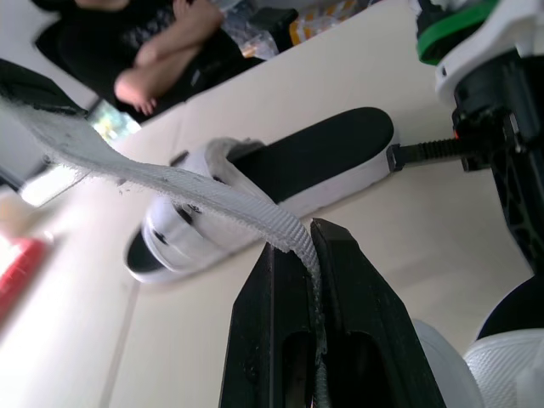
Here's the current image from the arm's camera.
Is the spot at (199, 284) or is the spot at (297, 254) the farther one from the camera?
spot at (199, 284)
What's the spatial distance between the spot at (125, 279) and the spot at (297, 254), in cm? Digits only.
24.8
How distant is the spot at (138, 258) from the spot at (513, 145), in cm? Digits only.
24.4
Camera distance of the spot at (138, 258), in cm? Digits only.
25.8
